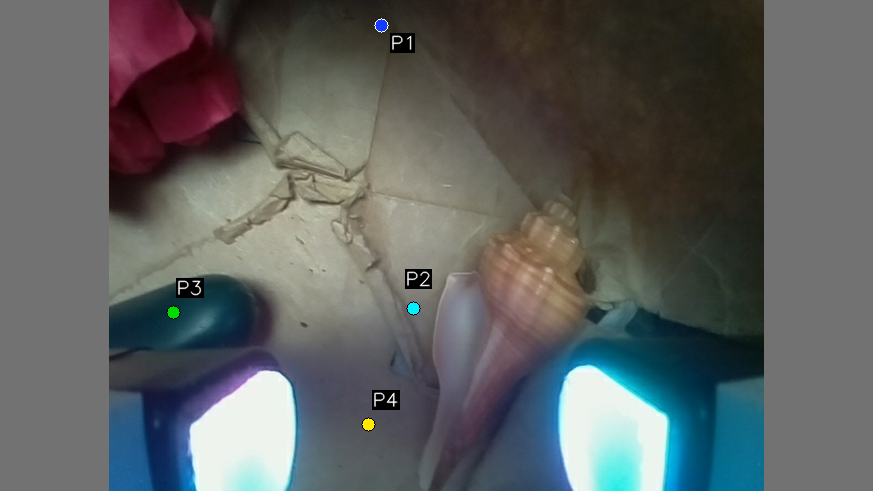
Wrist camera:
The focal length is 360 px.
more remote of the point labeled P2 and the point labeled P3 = The point labeled P2.
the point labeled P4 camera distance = 10 centimetres.
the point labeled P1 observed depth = 11 centimetres.
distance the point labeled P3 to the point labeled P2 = 6 centimetres.
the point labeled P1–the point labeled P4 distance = 12 centimetres.
